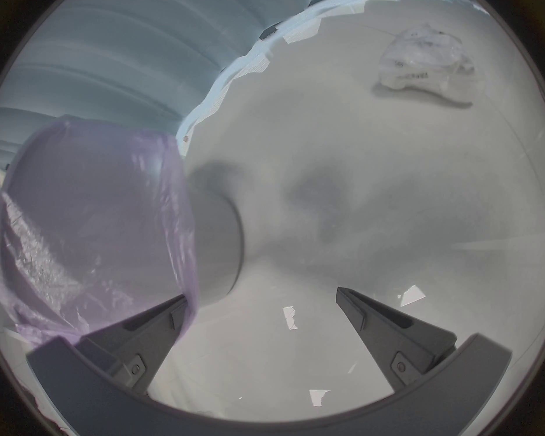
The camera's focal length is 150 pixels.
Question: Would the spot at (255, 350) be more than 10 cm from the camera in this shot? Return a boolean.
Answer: True

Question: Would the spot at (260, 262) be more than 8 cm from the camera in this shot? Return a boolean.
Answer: True

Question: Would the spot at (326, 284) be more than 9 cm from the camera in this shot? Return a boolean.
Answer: True

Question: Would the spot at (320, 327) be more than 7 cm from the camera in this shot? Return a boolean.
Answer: True

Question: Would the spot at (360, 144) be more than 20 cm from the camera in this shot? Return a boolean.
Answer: False

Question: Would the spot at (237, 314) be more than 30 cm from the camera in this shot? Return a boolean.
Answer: False

